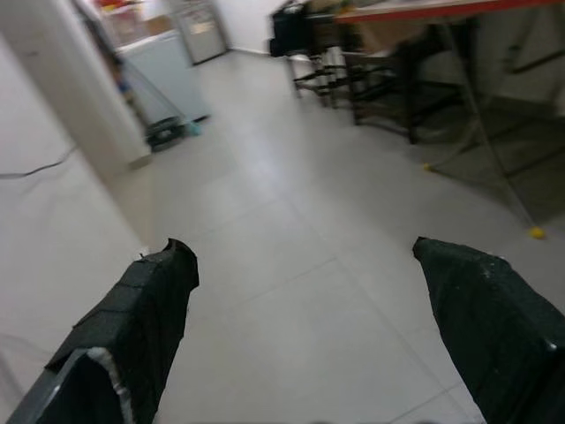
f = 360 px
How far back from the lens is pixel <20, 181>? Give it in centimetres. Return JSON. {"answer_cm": 86.3}
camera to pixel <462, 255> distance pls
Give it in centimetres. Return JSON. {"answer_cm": 8.3}
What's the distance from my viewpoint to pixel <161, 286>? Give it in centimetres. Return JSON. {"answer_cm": 7.8}
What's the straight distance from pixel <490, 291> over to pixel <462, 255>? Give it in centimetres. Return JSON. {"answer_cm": 1.1}
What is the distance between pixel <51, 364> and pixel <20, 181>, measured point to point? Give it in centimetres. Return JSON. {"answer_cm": 99.5}
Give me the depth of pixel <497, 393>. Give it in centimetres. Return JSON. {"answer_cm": 6.9}
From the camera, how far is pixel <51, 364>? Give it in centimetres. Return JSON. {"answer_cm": 6.3}
